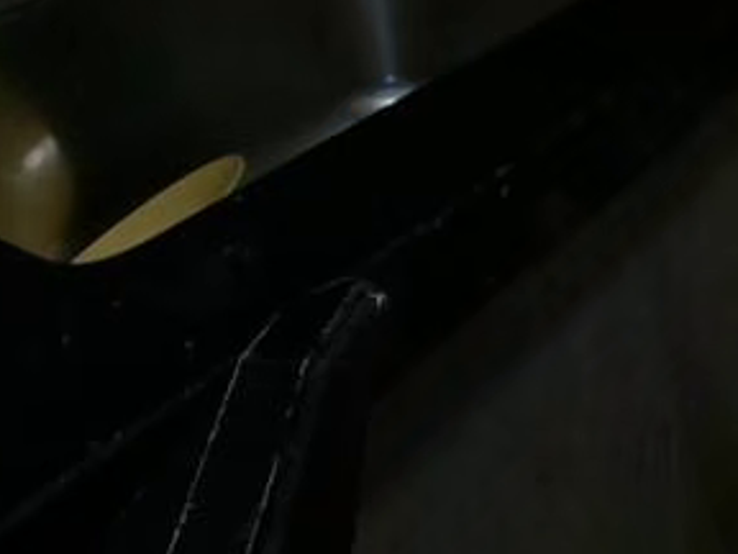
**Straight-line distance, point column 295, row 309 to point column 201, row 503? Report lengths in m. Format: JSON**
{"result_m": 0.027}

**Point column 705, row 480 from point column 108, row 121, distance? Report lengths in m. Format: JSON**
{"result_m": 0.437}

**Which is closest to the camera between point column 449, row 370 and point column 295, row 309? Format: JSON**
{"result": "point column 295, row 309"}

**Which has the lower depth value, point column 201, row 503 or point column 580, row 306? Format: JSON**
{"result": "point column 201, row 503"}

